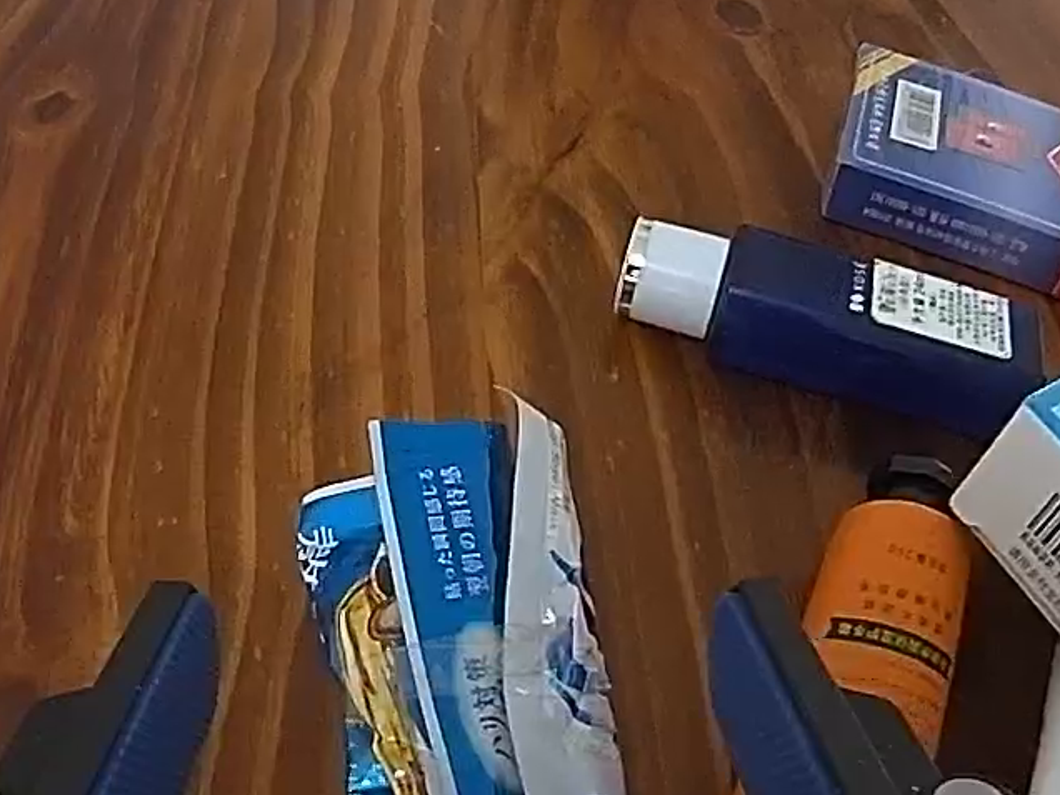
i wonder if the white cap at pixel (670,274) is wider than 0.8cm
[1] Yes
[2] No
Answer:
1
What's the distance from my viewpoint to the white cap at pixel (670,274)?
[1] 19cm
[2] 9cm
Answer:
1
